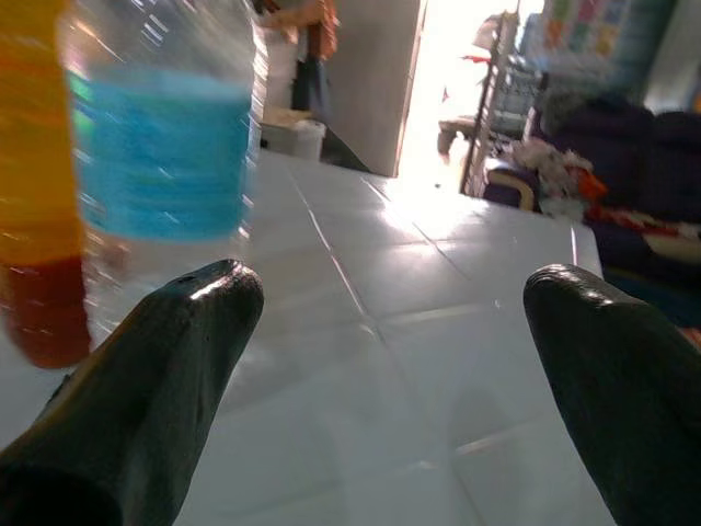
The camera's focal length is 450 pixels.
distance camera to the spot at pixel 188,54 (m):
0.145
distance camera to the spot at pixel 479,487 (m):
0.179
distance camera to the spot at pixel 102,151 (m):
0.150
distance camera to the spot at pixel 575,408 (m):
0.080
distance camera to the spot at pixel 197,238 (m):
0.168
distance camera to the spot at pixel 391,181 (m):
0.646
